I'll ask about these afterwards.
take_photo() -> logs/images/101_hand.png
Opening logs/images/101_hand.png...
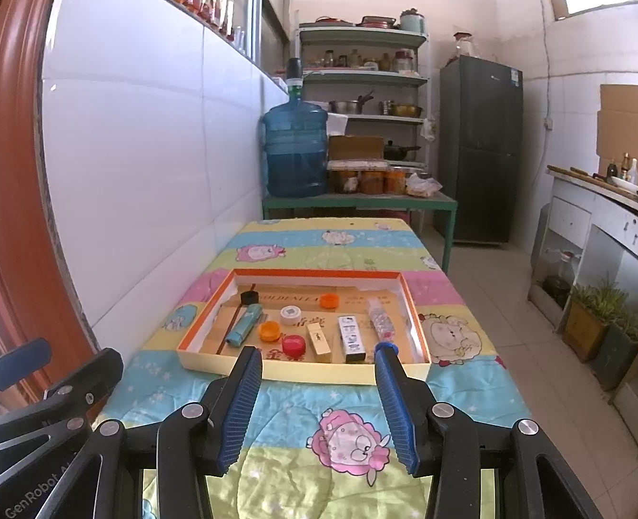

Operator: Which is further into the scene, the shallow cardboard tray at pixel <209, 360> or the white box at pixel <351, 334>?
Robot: The white box.
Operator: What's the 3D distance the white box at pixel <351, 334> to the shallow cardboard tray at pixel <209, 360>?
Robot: Approximately 0.180 meters.
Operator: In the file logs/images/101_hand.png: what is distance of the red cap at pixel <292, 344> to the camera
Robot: Approximately 0.359 meters.
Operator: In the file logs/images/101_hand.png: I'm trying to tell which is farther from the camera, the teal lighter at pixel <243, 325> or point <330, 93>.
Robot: Point <330, 93>.
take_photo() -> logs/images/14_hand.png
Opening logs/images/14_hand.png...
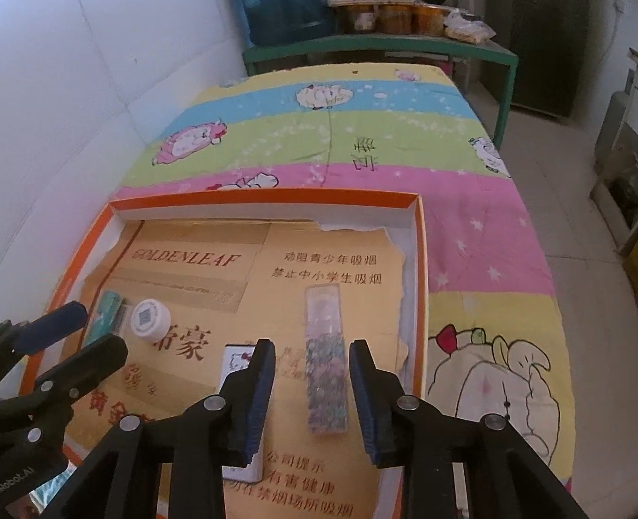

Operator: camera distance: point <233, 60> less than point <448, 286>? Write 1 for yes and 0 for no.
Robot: 0
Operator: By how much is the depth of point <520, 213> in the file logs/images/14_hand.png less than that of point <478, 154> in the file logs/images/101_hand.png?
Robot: 1.624 meters.
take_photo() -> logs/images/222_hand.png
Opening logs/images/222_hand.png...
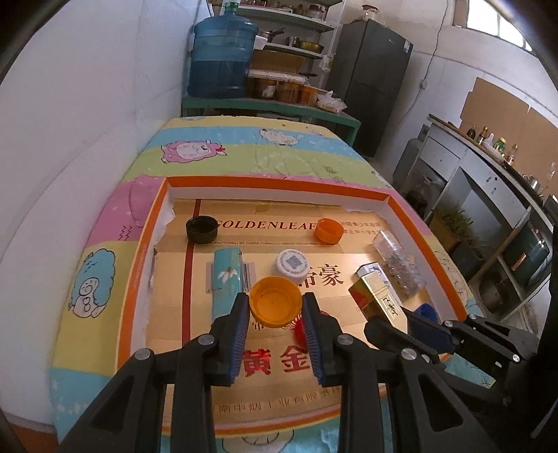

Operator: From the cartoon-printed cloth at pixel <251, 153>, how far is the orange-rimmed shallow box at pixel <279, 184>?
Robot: Approximately 0.153 meters.
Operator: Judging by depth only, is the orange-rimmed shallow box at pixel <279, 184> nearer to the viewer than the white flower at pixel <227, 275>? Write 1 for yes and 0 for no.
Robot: 0
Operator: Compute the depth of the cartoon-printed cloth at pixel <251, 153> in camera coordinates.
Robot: Approximately 0.355 meters.
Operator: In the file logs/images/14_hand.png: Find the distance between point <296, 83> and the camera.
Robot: Approximately 0.435 meters.
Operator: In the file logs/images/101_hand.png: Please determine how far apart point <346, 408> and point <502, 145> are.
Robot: Approximately 2.248 meters.
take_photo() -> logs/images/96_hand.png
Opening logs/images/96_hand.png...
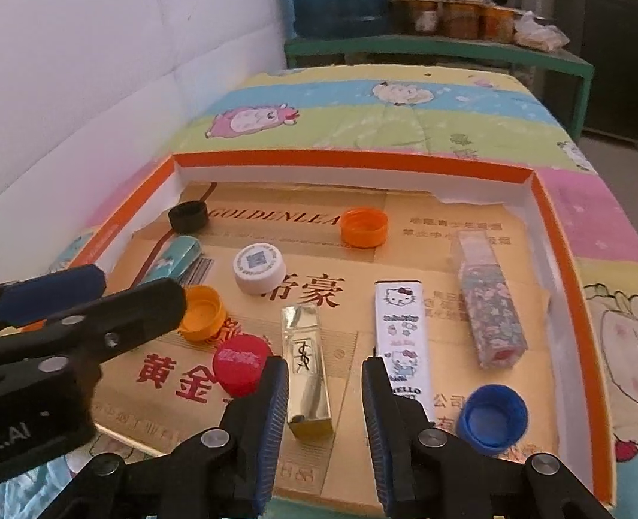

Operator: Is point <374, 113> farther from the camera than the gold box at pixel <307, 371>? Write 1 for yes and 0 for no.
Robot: 1
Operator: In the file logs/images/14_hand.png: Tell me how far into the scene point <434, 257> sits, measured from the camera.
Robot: Approximately 0.191 meters.
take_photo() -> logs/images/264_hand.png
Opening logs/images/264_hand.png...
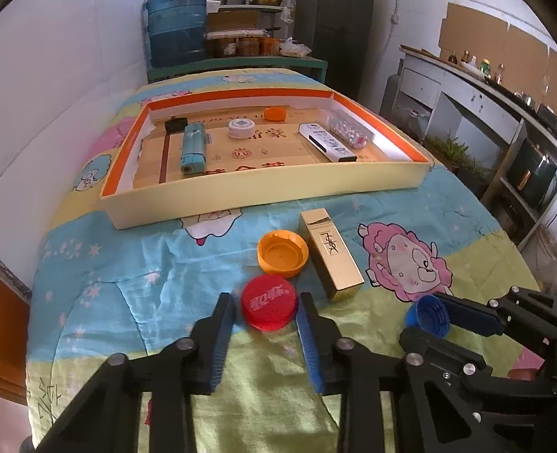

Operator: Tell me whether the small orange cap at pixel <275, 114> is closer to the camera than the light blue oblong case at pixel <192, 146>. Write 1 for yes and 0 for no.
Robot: 0
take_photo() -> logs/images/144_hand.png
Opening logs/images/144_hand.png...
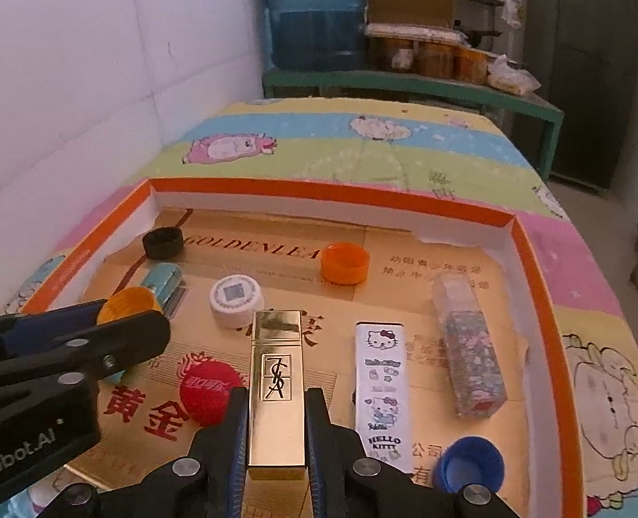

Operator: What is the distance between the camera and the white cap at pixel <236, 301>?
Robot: Approximately 0.186 meters.
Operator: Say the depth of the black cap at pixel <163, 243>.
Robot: Approximately 0.244 meters.
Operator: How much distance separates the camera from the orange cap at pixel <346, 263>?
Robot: Approximately 0.223 meters.
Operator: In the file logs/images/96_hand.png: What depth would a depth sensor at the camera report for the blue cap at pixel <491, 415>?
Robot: Approximately 0.139 meters.
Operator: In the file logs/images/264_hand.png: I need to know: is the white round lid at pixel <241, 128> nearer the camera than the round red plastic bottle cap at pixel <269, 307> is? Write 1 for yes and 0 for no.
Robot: 0
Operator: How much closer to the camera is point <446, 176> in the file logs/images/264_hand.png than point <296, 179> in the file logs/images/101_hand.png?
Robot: 0.921 meters.
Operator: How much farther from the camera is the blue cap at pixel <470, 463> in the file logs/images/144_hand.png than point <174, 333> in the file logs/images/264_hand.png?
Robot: 0.021 meters.
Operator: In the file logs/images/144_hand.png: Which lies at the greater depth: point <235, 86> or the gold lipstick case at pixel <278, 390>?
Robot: Point <235, 86>.
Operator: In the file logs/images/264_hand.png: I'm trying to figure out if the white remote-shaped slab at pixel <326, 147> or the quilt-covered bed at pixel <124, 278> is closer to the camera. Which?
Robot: The quilt-covered bed.
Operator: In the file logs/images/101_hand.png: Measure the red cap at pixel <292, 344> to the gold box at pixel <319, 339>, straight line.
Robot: Approximately 0.034 meters.
